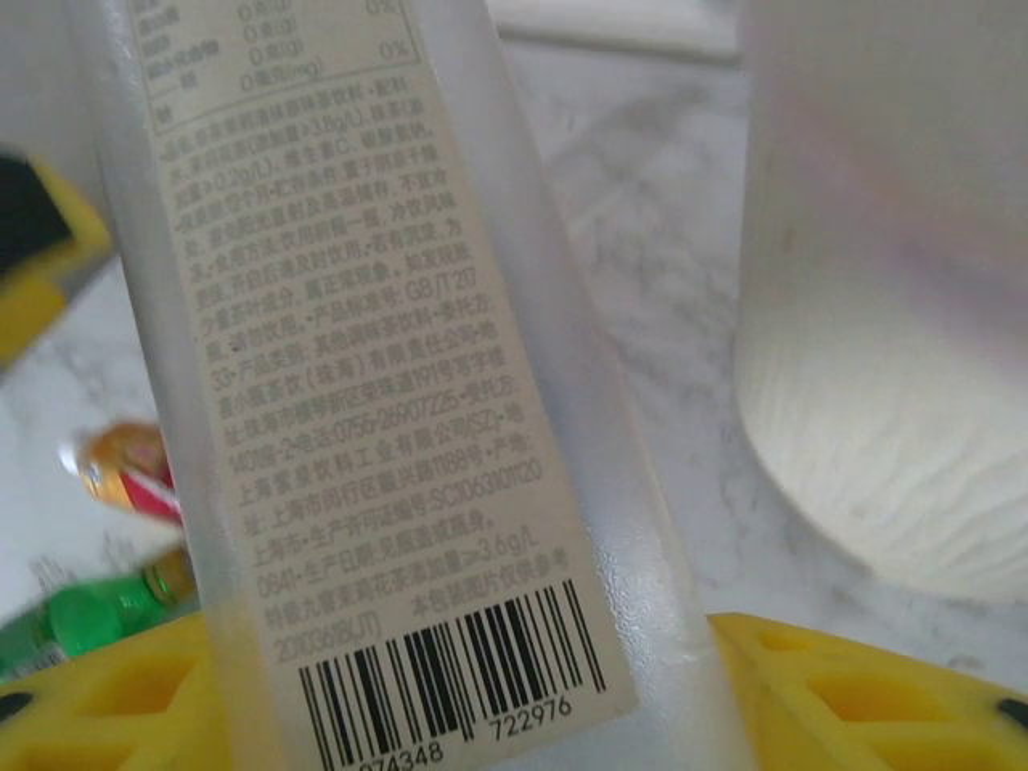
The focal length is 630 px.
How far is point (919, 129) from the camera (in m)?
0.115
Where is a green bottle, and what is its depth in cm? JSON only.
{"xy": [87, 617], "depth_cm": 34.2}
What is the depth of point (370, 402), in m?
0.065
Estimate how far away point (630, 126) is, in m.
0.526
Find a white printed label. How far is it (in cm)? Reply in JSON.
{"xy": [434, 619], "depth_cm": 6.0}
